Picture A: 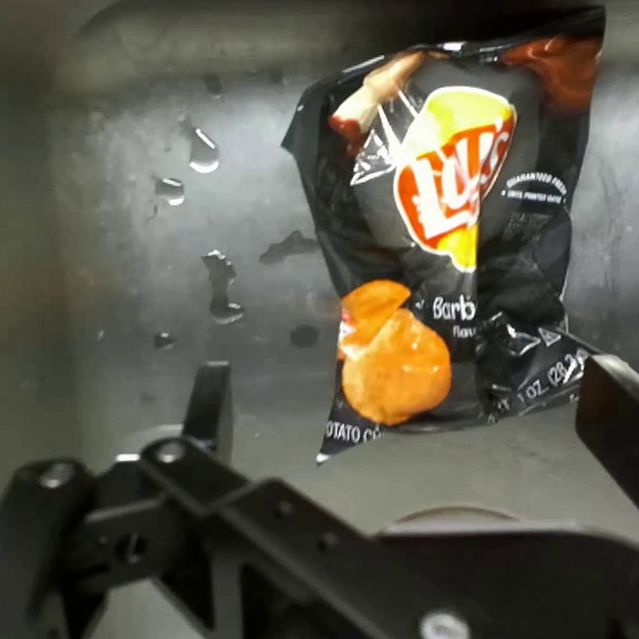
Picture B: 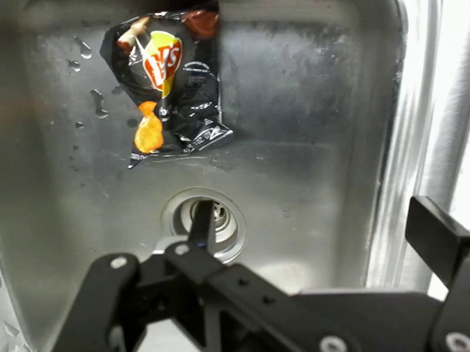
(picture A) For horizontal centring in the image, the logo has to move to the left.
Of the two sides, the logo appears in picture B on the left.
